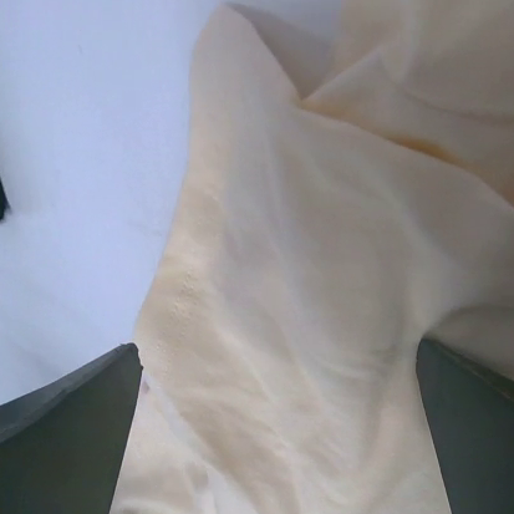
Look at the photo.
Operator: Estimate the distance between the fingertips and the cloth at 331,364. In metres, please. Round it.
Robot: 0.02 m
